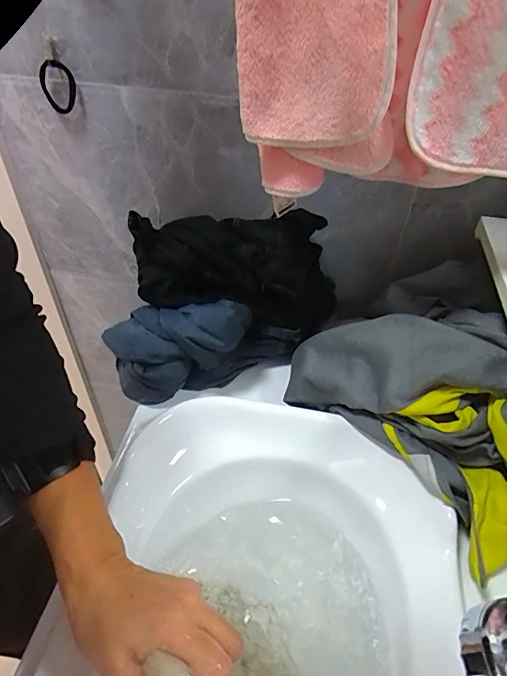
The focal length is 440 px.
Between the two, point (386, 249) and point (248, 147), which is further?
point (386, 249)

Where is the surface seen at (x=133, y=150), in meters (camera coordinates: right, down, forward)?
(-0.155, -0.243, 0.566)

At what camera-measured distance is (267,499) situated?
53.5cm

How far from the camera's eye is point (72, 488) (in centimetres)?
34.4

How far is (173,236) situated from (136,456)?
25.6 cm

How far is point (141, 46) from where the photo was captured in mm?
479

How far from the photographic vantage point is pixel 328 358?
1.711 feet

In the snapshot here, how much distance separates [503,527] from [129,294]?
24.14 inches

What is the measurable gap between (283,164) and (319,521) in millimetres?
403

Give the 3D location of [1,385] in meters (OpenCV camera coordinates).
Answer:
(-0.194, 0.037, 0.336)

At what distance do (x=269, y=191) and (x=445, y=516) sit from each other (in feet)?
1.236

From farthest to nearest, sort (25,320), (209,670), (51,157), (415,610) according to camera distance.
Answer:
(51,157), (415,610), (25,320), (209,670)

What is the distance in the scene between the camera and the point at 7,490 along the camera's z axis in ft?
1.079

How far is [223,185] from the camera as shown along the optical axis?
0.577 m

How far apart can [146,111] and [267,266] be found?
0.239m

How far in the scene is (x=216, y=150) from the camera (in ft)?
1.796

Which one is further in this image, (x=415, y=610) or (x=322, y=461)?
(x=322, y=461)

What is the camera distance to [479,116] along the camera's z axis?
1.047 feet

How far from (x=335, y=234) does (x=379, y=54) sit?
1.079 ft

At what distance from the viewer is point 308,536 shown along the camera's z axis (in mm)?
527

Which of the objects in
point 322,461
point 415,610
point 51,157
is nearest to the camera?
point 415,610

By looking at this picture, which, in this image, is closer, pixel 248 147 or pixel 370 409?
pixel 370 409

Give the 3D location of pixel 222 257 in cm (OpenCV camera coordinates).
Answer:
(-3.7, -9.7, 52.5)
